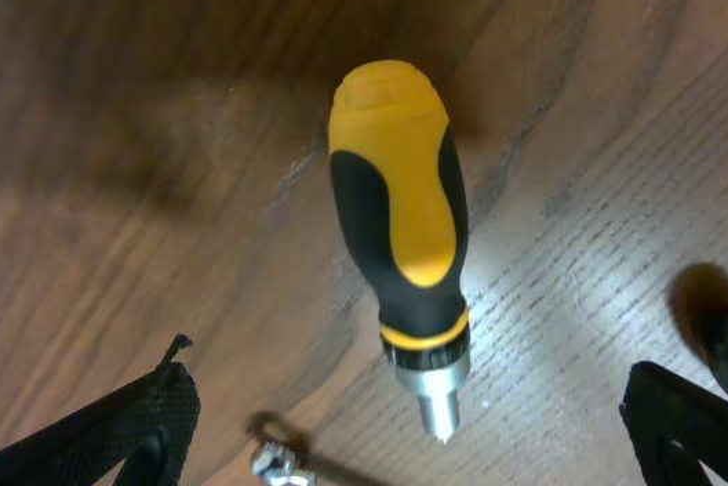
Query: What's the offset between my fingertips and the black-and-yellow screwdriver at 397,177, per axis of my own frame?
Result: 0.2 centimetres left, 4.5 centimetres up and 1.4 centimetres forward, relative to the hand.
